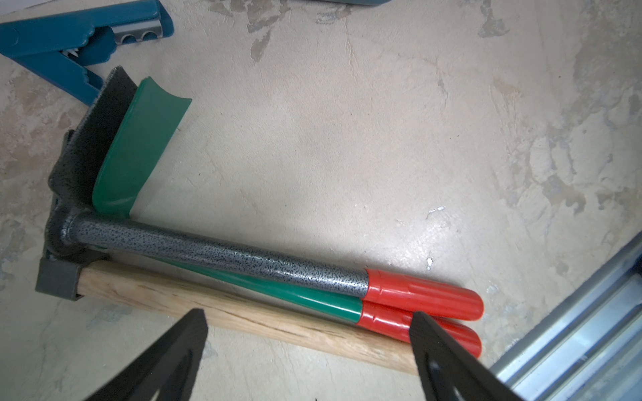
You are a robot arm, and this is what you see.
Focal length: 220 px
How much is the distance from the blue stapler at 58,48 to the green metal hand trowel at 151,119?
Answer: 4.3 inches.
